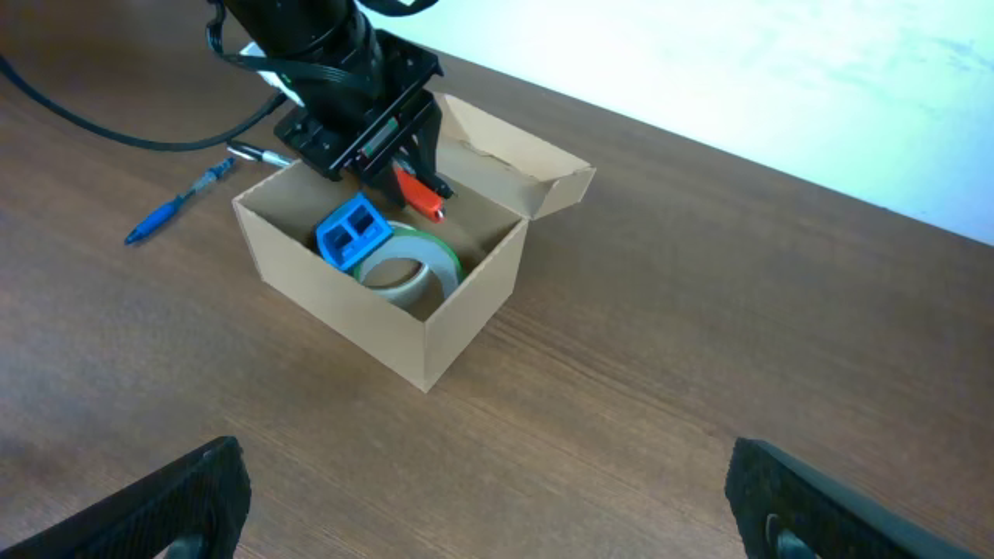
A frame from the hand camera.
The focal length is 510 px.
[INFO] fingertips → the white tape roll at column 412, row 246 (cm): 33.7
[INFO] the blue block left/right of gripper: left
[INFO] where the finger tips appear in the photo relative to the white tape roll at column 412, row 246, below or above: below
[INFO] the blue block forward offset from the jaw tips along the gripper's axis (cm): 30.5
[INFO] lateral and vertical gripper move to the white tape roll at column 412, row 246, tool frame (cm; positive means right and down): [-6.9, 7.9]
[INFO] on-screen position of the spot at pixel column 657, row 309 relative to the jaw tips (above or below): above
